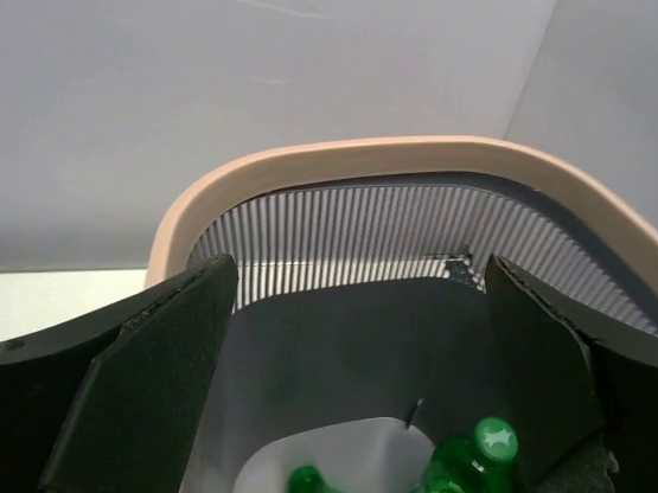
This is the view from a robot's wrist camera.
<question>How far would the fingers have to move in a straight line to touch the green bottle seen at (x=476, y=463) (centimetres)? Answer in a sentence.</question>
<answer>Distance is 22.2 cm.</answer>
